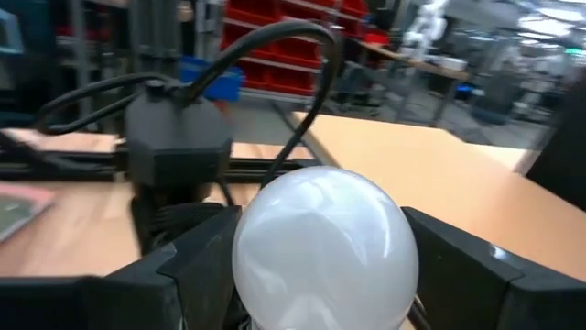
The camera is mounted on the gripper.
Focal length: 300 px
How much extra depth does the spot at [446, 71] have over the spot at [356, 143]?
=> 2104 millimetres
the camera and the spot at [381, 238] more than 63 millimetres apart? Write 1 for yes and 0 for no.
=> 1
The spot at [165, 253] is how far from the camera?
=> 68 millimetres
